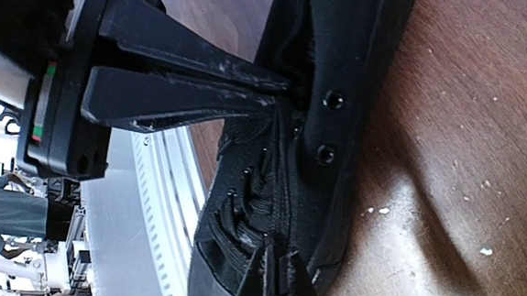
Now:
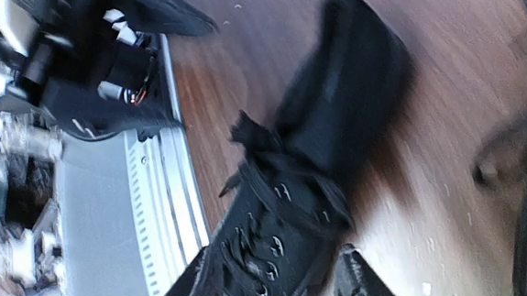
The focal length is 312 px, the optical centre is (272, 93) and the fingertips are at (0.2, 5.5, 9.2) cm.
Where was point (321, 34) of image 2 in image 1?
out of view
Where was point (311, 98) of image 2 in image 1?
[294, 1]
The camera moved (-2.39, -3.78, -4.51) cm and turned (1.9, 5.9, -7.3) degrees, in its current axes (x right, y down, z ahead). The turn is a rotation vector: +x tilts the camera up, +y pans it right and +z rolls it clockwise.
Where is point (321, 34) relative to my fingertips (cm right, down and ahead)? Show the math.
Same point in image 1: out of view, so can't triangulate
Estimated depth ≈ 17.4 cm
Right of the camera = (x - centre x) · depth / focal length = (321 - 272) · 17.4 / 312 = 2.7 cm
Down from the camera = (y - centre y) · depth / focal length = (34 - 93) · 17.4 / 312 = -3.3 cm
Offset = (right, down, depth) - fingertips = (2.7, -3.3, 17.4) - (0.2, 5.5, 9.2) = (2.5, -8.8, 8.2) cm
Between the fingers? no
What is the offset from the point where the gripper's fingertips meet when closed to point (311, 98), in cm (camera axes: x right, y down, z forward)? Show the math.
Same point in image 1: (294, 1)
Lens distortion: small
Without the rotation = (294, 1) rotated by (-1.9, -5.9, 7.3) degrees = (273, 14)
Shift in y = 14 - 98 = -84 px
Pixels from centre = 14 - 93 = -79 px
Depth = (focal length · move down - pixels from centre · move ahead) / shift = (312 · (-3.78) - (-79) · (-4.51)) / (-84) = (-1179.36 - 356.29) / (-84) = -1535.65 / (-84) = 18.3 cm
Right of the camera = (x - centre x) · depth / focal length = (311 - 272) · 18.3 / 312 = 2.3 cm
Down from the camera = (y - centre y) · depth / focal length = (98 - 93) · 18.3 / 312 = 0.3 cm
Offset = (right, down, depth) - fingertips = (2.3, 0.3, 18.3) - (0.2, 5.5, 9.2) = (2.1, -5.2, 9.1) cm
Between the fingers? no
